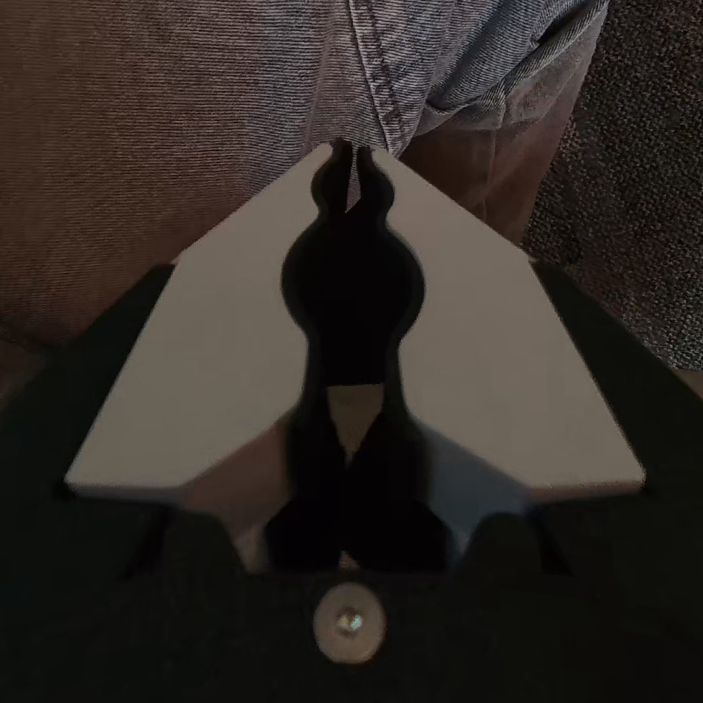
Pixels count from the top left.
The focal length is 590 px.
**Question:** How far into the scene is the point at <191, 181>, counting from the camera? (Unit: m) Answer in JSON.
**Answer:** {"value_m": 0.137}

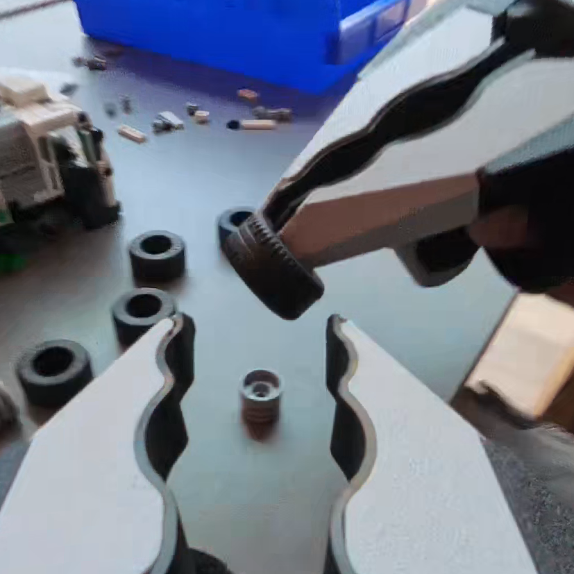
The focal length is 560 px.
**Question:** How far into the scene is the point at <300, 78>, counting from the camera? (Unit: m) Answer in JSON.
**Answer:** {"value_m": 0.504}

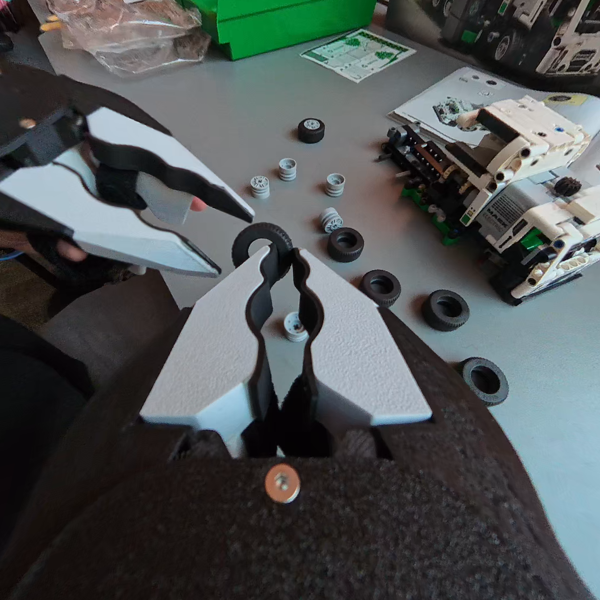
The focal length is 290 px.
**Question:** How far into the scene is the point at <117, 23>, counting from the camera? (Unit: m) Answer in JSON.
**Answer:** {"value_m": 0.338}

